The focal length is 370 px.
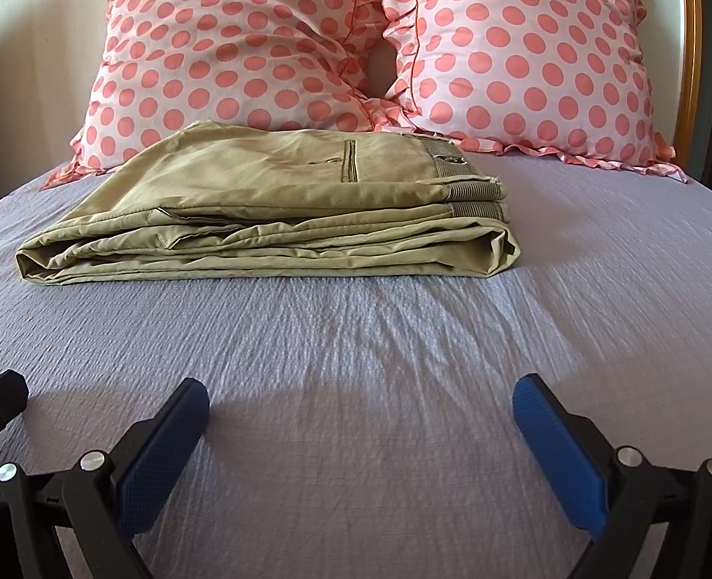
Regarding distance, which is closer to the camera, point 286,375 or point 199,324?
point 286,375

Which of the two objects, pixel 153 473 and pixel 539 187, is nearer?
pixel 153 473

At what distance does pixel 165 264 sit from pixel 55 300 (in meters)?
0.08

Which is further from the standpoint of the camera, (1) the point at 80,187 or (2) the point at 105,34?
(2) the point at 105,34

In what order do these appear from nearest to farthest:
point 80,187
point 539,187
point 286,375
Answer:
point 286,375 < point 539,187 < point 80,187

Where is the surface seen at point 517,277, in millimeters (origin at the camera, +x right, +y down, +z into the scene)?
(79, -5, 166)

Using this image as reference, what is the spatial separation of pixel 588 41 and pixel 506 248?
368 mm

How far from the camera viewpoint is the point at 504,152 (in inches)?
14.08

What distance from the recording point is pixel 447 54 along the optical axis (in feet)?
1.14

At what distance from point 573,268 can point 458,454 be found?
131 millimetres

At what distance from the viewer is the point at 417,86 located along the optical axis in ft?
1.26

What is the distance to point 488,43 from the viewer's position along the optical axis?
31.6 cm

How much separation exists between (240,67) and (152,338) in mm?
371

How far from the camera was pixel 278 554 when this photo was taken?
73mm

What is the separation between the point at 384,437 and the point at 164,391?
0.08 metres

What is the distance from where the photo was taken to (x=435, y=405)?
11.1 cm

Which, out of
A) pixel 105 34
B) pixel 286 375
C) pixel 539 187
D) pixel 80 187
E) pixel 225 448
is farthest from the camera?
pixel 105 34

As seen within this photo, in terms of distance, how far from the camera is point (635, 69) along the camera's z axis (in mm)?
306

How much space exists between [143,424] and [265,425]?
0.130ft

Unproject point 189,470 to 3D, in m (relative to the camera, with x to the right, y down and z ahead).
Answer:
(-0.050, 0.055, 0.091)

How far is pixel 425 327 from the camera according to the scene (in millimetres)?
140

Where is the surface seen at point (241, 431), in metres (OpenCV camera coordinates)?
(-0.036, 0.044, 0.104)

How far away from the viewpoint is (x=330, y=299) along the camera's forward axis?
15.7cm
